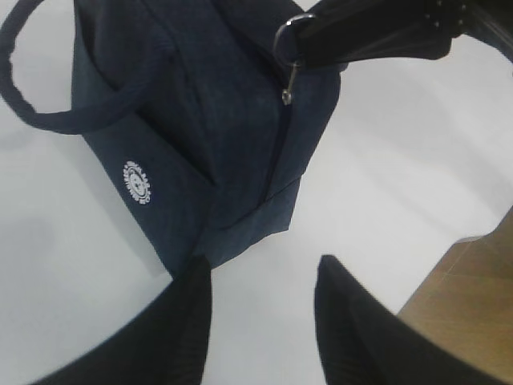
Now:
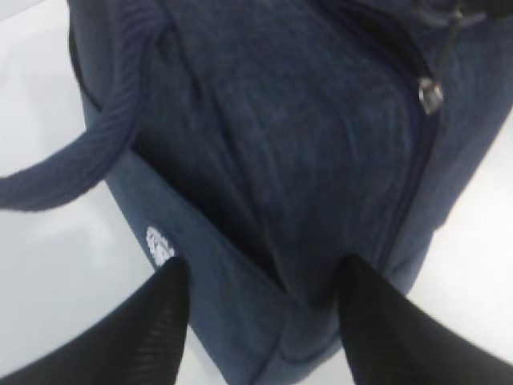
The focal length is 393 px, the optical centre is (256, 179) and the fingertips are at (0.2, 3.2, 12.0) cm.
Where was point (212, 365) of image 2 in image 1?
[158, 260]
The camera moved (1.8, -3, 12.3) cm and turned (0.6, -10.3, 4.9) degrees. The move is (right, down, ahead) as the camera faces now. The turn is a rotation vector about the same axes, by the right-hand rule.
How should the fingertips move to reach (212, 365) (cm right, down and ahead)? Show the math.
In image 1: (158, 260)
Lens distortion: small
With the camera's turn undone = (158, 260) rotated by (-0.6, 10.3, -4.9) degrees = (238, 267)
Disparity in y = 267 − 365 = -98 px
Pixels from centre = 267 − 179 = 88 px
Depth = (focal length × move down − pixels from centre × move ahead) / disparity = (393 × (-3) − 88 × 12.3) / (-98) = (-1179 − 1082.4) / (-98) = -2261.4 / (-98) = 23.1 cm
Right of the camera ≈ -2.5 cm
Down from the camera ≈ 10.8 cm
From the fingertips = (right, down, depth) − fingertips = (-2.5, 10.8, 23.1) − (0.2, 3.2, 12.0) = (-2.7, 7.6, 11.1) cm
Between the fingers? no
